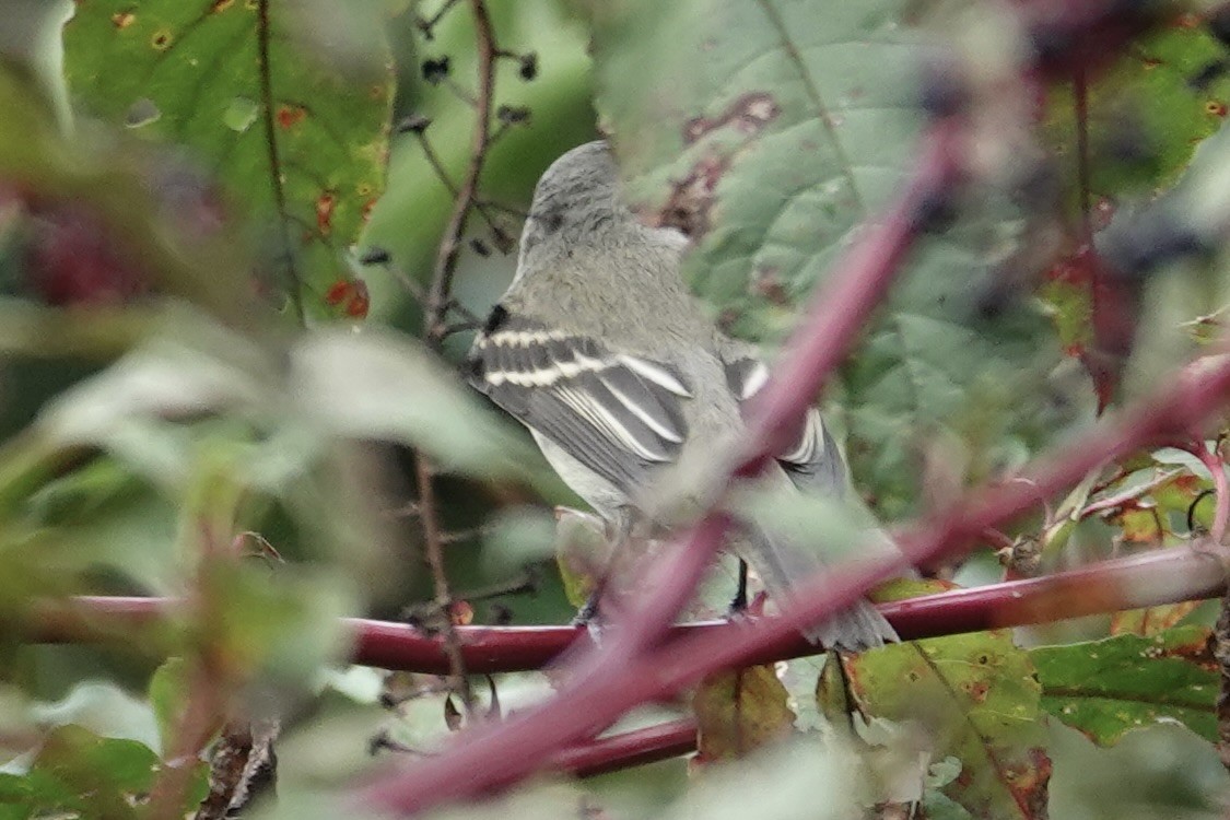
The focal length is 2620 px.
Prompt: Which lies at the greater depth: the thin twig located at x=442, y=581 or the spot at x=11, y=571?
Response: thin twig located at x=442, y=581

Prompt: Tell me the distance from the camera to the thick red branch located at x=552, y=643. [centimeters]
Response: 59.8

Prompt: Tell me if the spot at x=133, y=8 is nearer to the camera than 27 cm. Reply YES or NO.
Response: NO.

Prompt: Give an estimate of the distance between the thin twig located at x=442, y=581 and the thick red branch located at x=552, y=643. [centimeters]
Response: 3.1

Prompt: Looking at this photo, what's the depth of the spot at x=792, y=208? [centimeters]
Response: 52.2

Prompt: How far does the camera sit from the spot at x=606, y=50? [centimeters]
Response: 51.8

Prompt: What's the length of the vector from the spot at x=133, y=8 to the spot at x=11, y=571? [centimeters]
Response: 25.6

